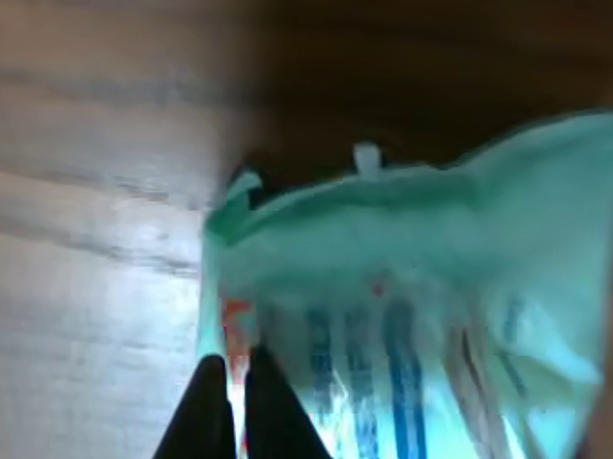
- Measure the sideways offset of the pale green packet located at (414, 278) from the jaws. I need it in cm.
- right 3.6 centimetres
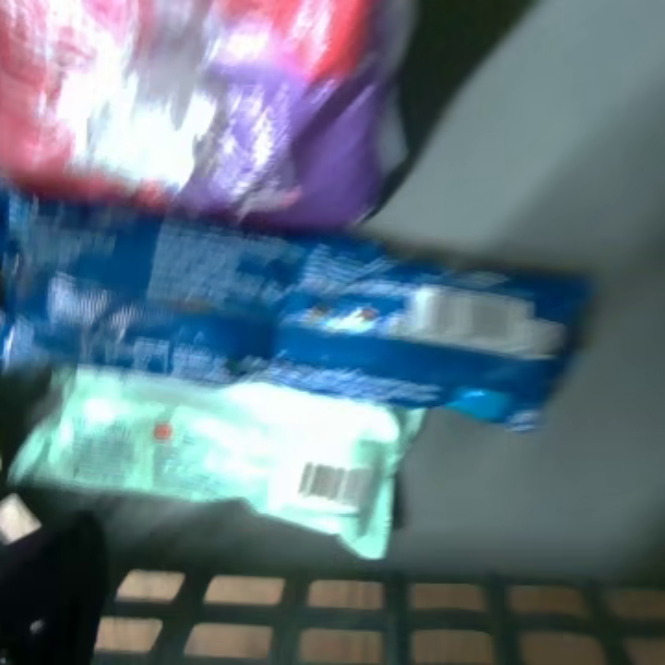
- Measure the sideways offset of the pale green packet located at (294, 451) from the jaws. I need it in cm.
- left 3.1 centimetres
